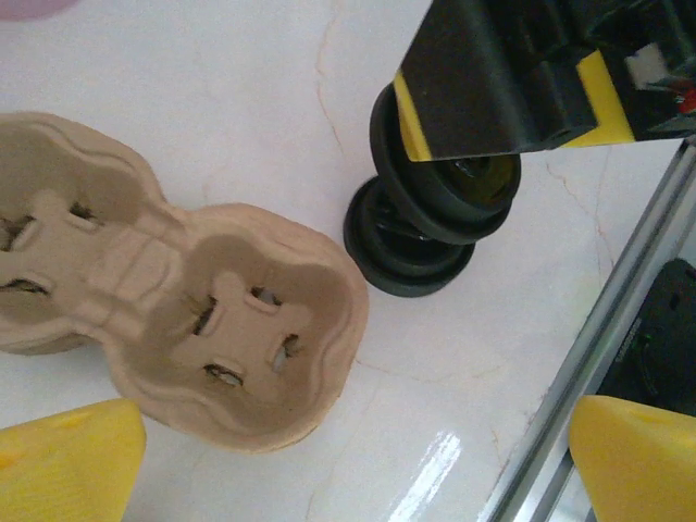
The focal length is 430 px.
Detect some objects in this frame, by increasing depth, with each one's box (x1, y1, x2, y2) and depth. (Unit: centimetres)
- black plastic part: [370, 85, 521, 245]; 18.7 cm
- brown cardboard cup carrier: [0, 113, 368, 452]; 23.1 cm
- black dumbbell: [344, 85, 521, 297]; 26.4 cm
- black plastic part: [344, 178, 474, 297]; 26.7 cm

